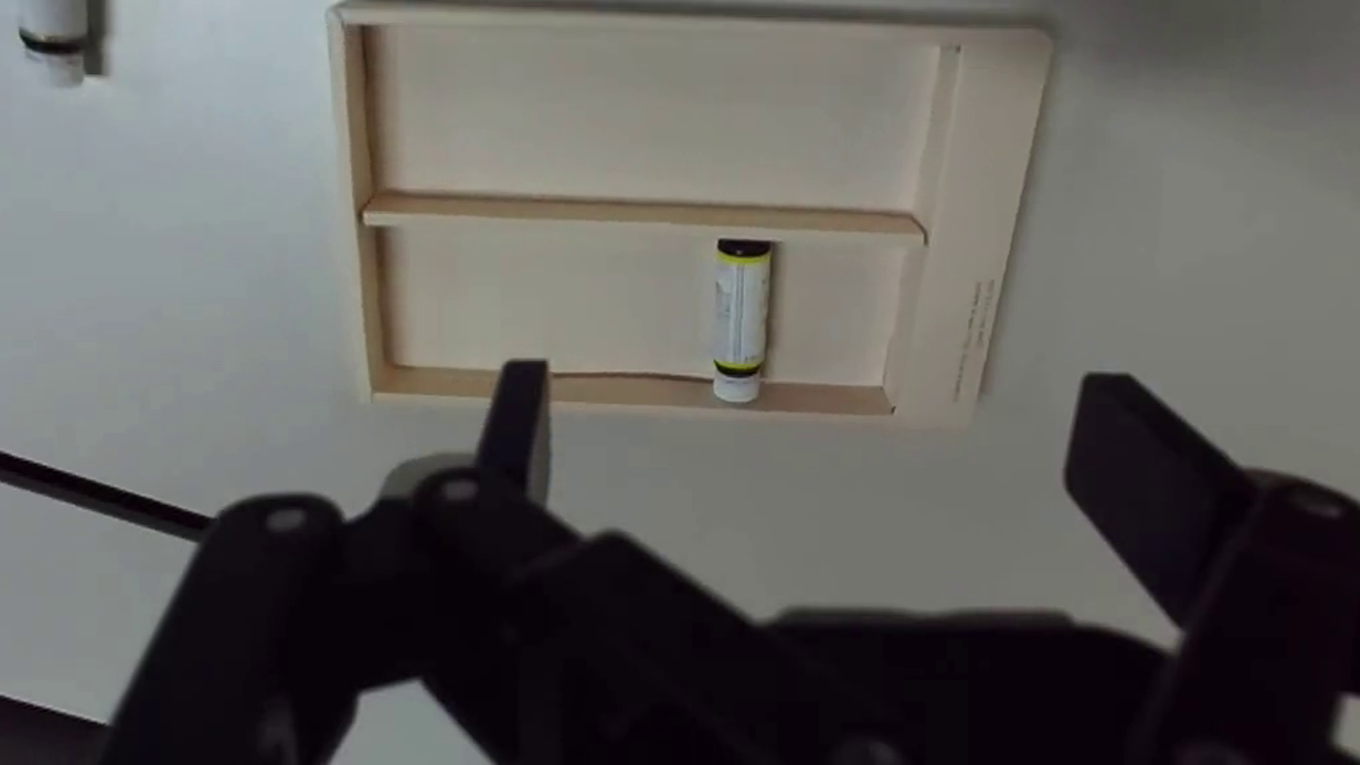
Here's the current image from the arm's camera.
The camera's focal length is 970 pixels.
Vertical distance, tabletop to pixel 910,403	2.0 cm.
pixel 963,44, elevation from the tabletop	2.0 cm.
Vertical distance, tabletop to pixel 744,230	1.8 cm.
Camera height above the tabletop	41.2 cm.
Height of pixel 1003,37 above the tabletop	2.1 cm.
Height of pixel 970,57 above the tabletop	2.0 cm.
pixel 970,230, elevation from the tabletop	2.2 cm.
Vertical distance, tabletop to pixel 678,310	0.0 cm.
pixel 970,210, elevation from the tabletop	2.2 cm.
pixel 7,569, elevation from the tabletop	0.0 cm.
